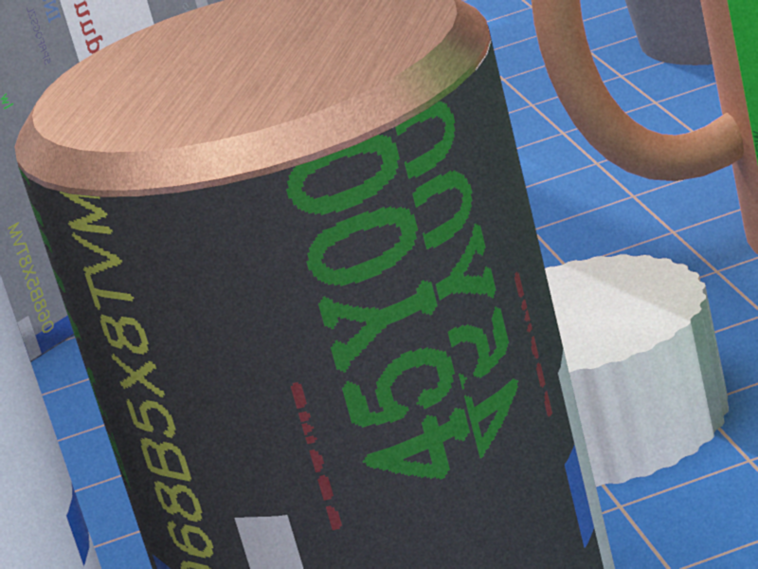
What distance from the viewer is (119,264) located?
0.323m

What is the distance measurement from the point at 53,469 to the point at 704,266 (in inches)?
8.20

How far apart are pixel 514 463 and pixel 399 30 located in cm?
6.7

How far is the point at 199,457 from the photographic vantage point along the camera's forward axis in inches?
13.14

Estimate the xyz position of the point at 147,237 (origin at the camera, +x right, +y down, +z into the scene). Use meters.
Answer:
(-0.032, -0.007, 0.317)

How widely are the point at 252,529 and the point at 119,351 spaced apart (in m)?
0.033

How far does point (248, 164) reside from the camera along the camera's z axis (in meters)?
0.310

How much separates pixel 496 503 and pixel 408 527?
0.015 m

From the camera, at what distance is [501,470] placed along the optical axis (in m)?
0.340

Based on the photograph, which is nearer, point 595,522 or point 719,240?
point 595,522

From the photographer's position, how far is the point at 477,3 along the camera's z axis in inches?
27.39

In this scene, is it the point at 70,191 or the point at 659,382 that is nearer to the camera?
the point at 70,191

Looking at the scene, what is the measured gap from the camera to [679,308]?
1.390ft

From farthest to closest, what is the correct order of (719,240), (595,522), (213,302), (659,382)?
1. (719,240)
2. (659,382)
3. (595,522)
4. (213,302)

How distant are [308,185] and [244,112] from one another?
1.6 cm

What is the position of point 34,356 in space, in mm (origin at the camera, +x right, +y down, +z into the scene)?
(-81, 17, 534)

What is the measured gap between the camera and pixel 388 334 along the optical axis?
12.73 inches

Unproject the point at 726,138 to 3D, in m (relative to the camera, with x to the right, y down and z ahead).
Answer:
(0.073, -0.031, 0.478)

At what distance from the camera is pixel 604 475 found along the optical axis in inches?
16.58

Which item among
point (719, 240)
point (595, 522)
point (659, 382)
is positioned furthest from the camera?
point (719, 240)

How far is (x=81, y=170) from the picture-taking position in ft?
1.054

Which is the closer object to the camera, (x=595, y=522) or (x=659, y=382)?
(x=595, y=522)
